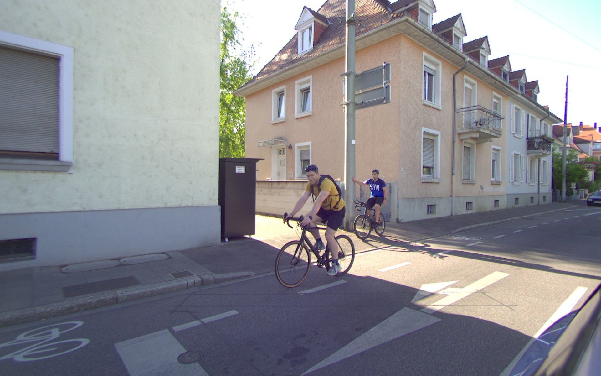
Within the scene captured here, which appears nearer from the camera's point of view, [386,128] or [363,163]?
[386,128]

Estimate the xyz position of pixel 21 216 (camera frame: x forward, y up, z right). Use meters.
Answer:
(4.97, -0.49, -4.40)

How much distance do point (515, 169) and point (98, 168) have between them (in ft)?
78.6

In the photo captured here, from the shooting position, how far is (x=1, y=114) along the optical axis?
4.96 m

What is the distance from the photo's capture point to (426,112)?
13.3 m

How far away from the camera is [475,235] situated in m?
9.73

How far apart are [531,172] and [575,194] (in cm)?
1839

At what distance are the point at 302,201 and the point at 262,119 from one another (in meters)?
15.0

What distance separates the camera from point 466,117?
1587cm

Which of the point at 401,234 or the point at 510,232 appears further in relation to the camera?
the point at 510,232

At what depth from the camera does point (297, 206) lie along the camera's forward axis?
16.6 ft

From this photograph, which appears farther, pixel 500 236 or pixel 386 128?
pixel 386 128

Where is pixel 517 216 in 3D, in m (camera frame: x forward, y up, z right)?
(15.00, -1.48, 10.66)

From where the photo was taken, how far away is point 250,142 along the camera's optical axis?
20.5m

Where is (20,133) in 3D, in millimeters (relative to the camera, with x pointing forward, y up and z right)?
(5113, 806, -4547)

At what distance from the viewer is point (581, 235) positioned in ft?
31.8

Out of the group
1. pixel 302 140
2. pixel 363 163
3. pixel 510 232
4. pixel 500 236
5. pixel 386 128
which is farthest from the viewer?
pixel 302 140

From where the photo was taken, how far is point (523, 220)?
13.8m

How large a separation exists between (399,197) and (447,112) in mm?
5479

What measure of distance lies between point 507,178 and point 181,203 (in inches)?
834

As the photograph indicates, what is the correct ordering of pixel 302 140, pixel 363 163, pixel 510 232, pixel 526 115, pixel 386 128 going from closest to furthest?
pixel 510 232 < pixel 386 128 < pixel 363 163 < pixel 302 140 < pixel 526 115

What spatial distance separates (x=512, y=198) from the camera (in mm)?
20807

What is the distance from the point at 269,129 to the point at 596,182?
2033 inches
